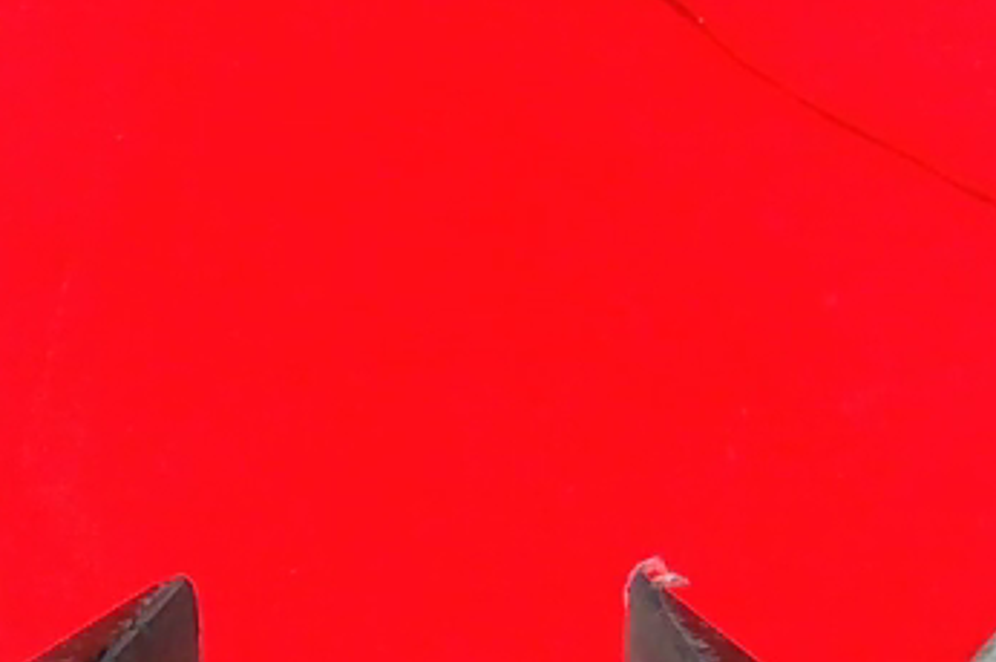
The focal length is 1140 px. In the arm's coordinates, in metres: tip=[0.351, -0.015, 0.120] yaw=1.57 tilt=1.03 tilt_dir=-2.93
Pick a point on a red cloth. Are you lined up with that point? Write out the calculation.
Red cloth: pixel (303, 246)
Spot straight below the gripper: (582, 610)
Offset right in the picture ≈ -0.068 m
Offset up in the picture ≈ 0.089 m
Picture right, in the arm's axes = (cos(yaw), sin(yaw)) = (cos(1.57), sin(1.57)) = (0.001, 1.000)
Picture up, in the arm's axes = (-sin(yaw), cos(yaw)) = (-1.000, 0.001)
Move = offset right × picture right + offset up × picture up = -0.068 × (0.001, 1.000) + 0.089 × (-1.000, 0.001) = (-0.089, -0.068) m
New position = tip + move = (0.351, -0.015) + (-0.089, -0.068) = (0.262, -0.083) m
Length of the move = √((-0.089)² + (-0.068)²) = 0.112 m
Lined up (within 0.02 m)? 0.112 ≥ 0.02, so no
